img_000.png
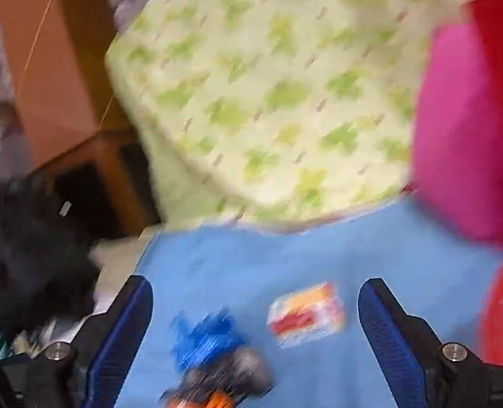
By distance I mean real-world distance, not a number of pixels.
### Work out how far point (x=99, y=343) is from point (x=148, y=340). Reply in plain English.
Measured in 3D, the distance from point (x=99, y=343) to point (x=148, y=340) is 543 millimeters.

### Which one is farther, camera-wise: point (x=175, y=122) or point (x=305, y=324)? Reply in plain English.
Comparing point (x=175, y=122) with point (x=305, y=324), the object at greater depth is point (x=175, y=122).

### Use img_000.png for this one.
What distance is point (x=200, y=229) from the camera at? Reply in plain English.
Seen from the camera, point (x=200, y=229) lies at a depth of 845 millimeters.

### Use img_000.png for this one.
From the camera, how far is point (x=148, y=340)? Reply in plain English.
The camera's distance to point (x=148, y=340) comes out to 568 millimeters.

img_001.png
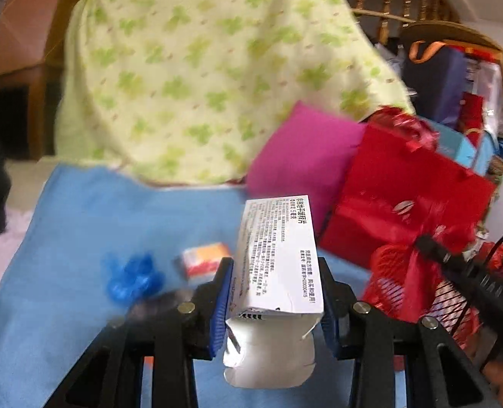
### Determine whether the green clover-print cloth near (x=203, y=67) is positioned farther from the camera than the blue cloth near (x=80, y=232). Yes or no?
Yes.

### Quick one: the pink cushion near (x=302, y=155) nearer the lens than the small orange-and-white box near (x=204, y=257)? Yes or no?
No.

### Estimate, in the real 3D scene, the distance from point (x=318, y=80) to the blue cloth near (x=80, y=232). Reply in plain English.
The vector from point (x=318, y=80) to the blue cloth near (x=80, y=232) has a length of 879 millimeters.

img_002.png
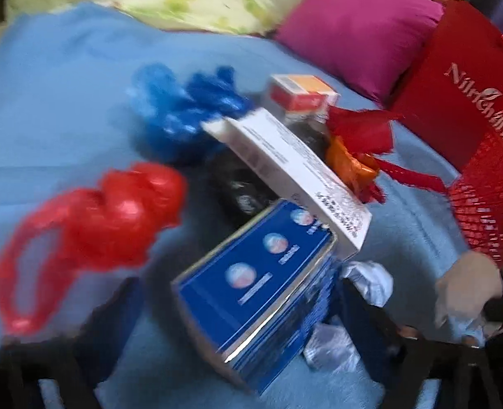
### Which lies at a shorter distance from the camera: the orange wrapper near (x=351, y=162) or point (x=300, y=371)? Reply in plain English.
For the orange wrapper near (x=351, y=162) versus point (x=300, y=371), closer to the camera is point (x=300, y=371).

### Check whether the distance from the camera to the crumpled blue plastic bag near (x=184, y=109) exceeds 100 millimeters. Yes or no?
Yes.

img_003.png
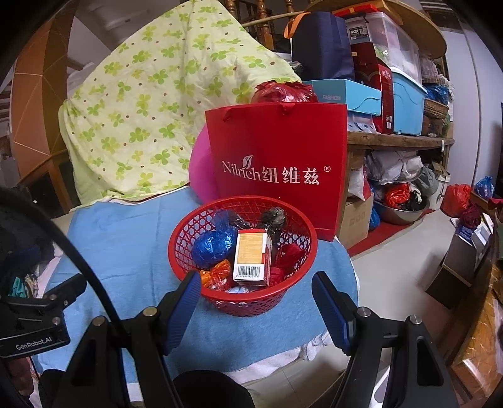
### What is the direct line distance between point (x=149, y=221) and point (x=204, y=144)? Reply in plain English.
The distance from point (x=149, y=221) to point (x=204, y=144) is 348 millimeters.

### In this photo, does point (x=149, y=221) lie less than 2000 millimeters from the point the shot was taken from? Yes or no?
Yes.

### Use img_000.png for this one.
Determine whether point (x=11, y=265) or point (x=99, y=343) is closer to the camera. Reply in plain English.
Comparing point (x=11, y=265) with point (x=99, y=343), the nearer to the camera is point (x=99, y=343).

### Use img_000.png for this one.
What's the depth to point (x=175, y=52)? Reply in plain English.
The picture puts point (x=175, y=52) at a depth of 1151 millimeters.

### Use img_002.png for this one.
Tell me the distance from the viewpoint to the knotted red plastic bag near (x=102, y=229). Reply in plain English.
The range from the camera to the knotted red plastic bag near (x=102, y=229) is 103 millimeters.

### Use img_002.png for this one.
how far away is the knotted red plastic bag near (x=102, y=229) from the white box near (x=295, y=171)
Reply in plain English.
The distance of the white box near (x=295, y=171) from the knotted red plastic bag near (x=102, y=229) is about 101 millimeters.

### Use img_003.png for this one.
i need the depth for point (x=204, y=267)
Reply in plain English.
From the lens, point (x=204, y=267) is about 341 millimeters away.

